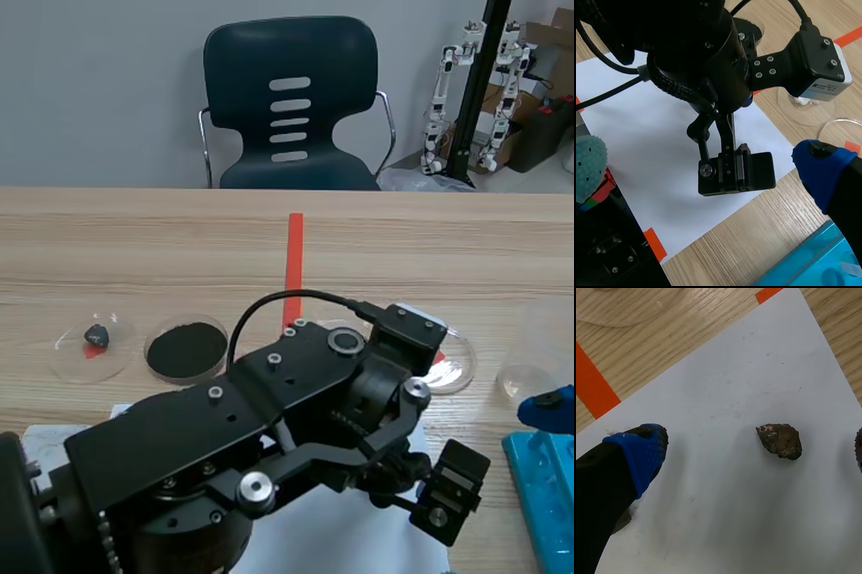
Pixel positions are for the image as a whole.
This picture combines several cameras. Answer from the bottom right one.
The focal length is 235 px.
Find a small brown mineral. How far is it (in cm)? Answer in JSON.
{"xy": [780, 440], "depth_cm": 12.1}
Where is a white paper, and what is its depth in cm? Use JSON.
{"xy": [746, 359], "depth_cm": 13.0}
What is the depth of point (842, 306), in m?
0.12
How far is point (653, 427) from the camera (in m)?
0.10
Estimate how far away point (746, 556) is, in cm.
16.0
